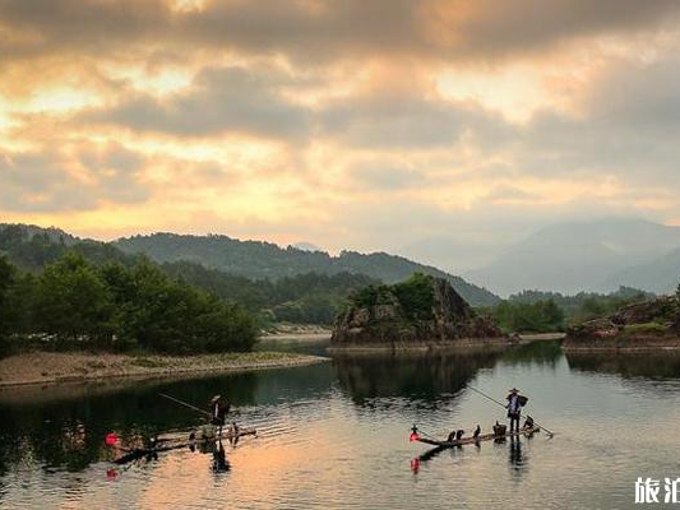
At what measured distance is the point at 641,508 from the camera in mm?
35783

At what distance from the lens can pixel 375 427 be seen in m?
62.2

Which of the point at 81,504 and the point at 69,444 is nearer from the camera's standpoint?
the point at 81,504

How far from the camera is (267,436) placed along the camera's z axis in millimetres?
58594

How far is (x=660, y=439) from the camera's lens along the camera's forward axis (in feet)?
173

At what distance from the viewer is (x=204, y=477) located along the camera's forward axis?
4430 centimetres

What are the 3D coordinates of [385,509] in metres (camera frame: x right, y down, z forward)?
(2.25, 12.48, 36.20)

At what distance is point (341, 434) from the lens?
195 ft

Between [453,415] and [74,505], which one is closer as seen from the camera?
[74,505]

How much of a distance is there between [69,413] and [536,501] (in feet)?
159

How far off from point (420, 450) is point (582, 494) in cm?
1431

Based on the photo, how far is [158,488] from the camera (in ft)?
136

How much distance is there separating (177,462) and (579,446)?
27464 mm

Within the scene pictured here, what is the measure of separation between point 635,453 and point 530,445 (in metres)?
7.24

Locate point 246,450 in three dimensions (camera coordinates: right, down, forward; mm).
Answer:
(-6629, 13962, 52693)

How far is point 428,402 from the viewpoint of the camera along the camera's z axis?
7831 cm

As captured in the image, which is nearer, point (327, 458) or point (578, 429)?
point (327, 458)

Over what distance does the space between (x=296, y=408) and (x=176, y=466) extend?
2890 cm

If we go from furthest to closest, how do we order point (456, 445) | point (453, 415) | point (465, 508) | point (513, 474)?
point (453, 415), point (456, 445), point (513, 474), point (465, 508)

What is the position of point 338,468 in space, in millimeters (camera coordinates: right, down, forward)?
(-78, 13280, 45903)

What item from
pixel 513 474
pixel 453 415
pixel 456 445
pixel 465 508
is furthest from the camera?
pixel 453 415

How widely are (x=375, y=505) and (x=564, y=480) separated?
1174cm

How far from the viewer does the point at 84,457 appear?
49976 mm
